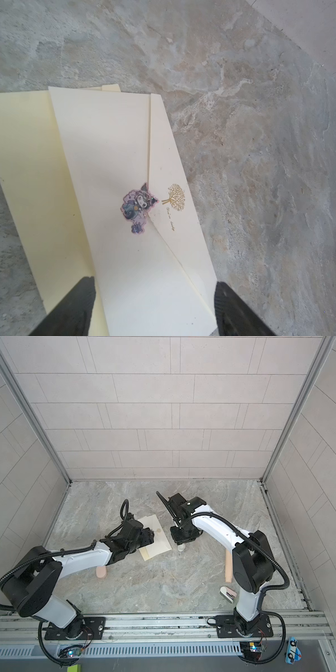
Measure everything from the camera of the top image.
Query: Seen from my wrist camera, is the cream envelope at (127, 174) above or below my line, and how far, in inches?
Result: 0.6 inches up
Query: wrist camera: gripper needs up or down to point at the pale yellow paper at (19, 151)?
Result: up
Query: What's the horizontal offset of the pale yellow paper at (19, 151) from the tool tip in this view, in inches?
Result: 3.7 inches to the left
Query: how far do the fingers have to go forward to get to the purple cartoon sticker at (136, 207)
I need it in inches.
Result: 3.0 inches
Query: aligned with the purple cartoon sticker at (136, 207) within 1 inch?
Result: yep
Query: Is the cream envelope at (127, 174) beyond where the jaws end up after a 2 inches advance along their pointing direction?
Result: yep
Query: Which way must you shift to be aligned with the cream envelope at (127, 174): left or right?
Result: left
